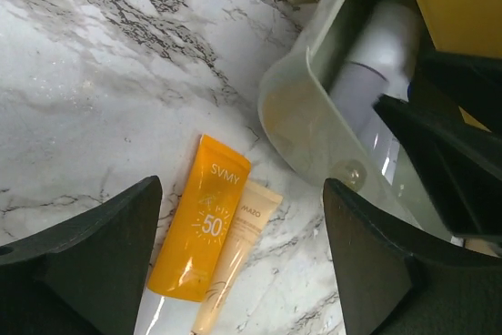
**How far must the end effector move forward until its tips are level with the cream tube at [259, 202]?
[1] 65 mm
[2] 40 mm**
[2] 40 mm

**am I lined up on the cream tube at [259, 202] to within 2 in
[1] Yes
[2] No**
[2] No

